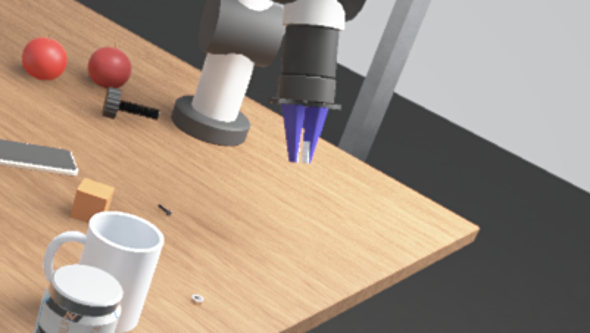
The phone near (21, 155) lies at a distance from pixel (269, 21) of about 473 millimetres.
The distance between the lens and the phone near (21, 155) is 1259 millimetres.
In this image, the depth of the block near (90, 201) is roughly 1158 millimetres.
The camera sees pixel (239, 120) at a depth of 1608 millimetres.
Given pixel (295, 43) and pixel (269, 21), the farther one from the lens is pixel (269, 21).
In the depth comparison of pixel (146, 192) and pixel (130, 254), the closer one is pixel (130, 254).
